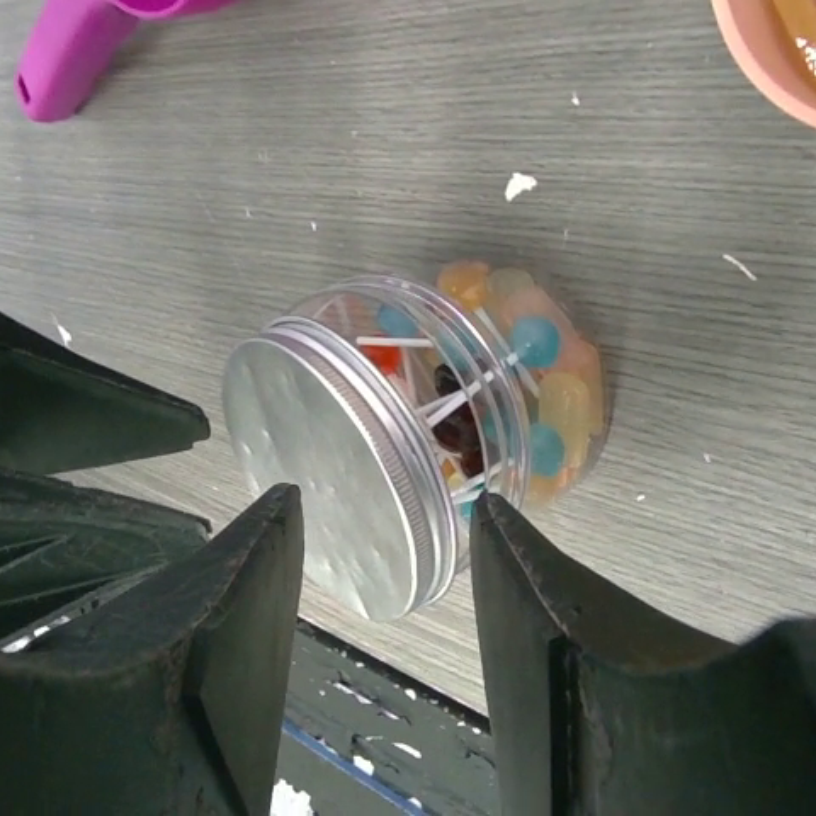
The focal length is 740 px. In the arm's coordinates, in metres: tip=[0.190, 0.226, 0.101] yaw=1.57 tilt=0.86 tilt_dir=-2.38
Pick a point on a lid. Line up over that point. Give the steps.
Lid: at (330, 434)
Going straight down, the gripper lands at: (436, 480)
Gap right in the image: about -0.024 m
Gap up in the image: about 0.008 m
Image right, in the arm's axes = (cos(yaw), sin(yaw)) = (cos(1.57), sin(1.57)) = (0.001, 1.000)
Image up, in the arm's axes = (-sin(yaw), cos(yaw)) = (-1.000, 0.001)
Move = gap right * image right + gap up * image up = -0.024 * (0.001, 1.000) + 0.008 * (-1.000, 0.001) = (-0.008, -0.024) m
Goal = tip + move = (0.190, 0.226) + (-0.008, -0.024) = (0.182, 0.202) m
Length of the move = sqrt((-0.008)^2 + (-0.024)^2) = 0.025 m
Lined up before moving (within 0.02 m)? 0.025 >= 0.02, so no
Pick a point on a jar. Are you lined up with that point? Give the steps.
Jar: at (415, 391)
Going straight down, the gripper lands at: (436, 480)
Gap right in the image: about -0.010 m
Gap up in the image: about 0.017 m
Image right, in the arm's axes = (cos(yaw), sin(yaw)) = (cos(1.57), sin(1.57)) = (0.001, 1.000)
Image up, in the arm's axes = (-sin(yaw), cos(yaw)) = (-1.000, 0.001)
Move = gap right * image right + gap up * image up = -0.010 * (0.001, 1.000) + 0.017 * (-1.000, 0.001) = (-0.017, -0.010) m
Goal = tip + move = (0.190, 0.226) + (-0.017, -0.010) = (0.173, 0.216) m
Length of the move = sqrt((-0.017)^2 + (-0.010)^2) = 0.01972 m
Lined up (within 0.02 m)? 0.01972 < 0.02, so yes
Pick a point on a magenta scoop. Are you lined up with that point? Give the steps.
Magenta scoop: at (75, 51)
Going straight down, the gripper lands at: (436, 480)
Gap right in the image: about -0.192 m
Gap up in the image: about 0.112 m
Image right, in the arm's axes = (cos(yaw), sin(yaw)) = (cos(1.57), sin(1.57)) = (0.001, 1.000)
Image up, in the arm's axes = (-sin(yaw), cos(yaw)) = (-1.000, 0.001)
Move = gap right * image right + gap up * image up = -0.192 * (0.001, 1.000) + 0.112 * (-1.000, 0.001) = (-0.112, -0.192) m
Goal = tip + move = (0.190, 0.226) + (-0.112, -0.192) = (0.078, 0.034) m
Length of the move = sqrt((-0.112)^2 + (-0.192)^2) = 0.222 m
Lined up (within 0.02 m)? 0.222 >= 0.02, so no
